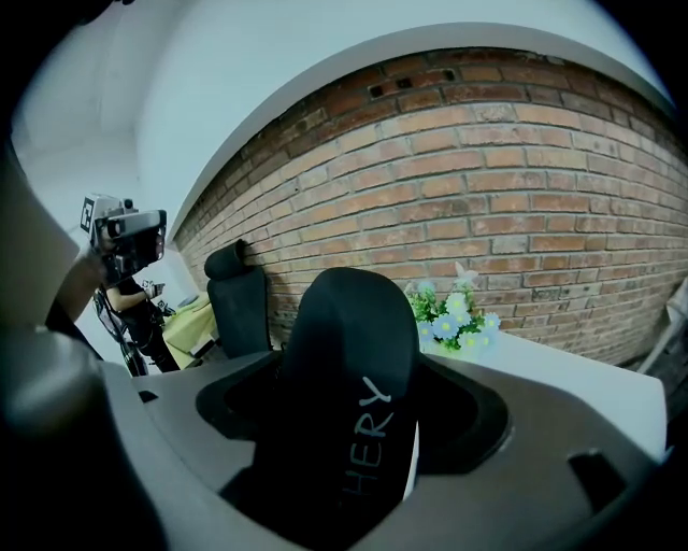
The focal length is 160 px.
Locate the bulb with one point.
Not found.
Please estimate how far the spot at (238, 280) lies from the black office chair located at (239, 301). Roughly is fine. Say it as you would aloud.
Eleven centimetres.
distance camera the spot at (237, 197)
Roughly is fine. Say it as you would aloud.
Sixty-five centimetres.
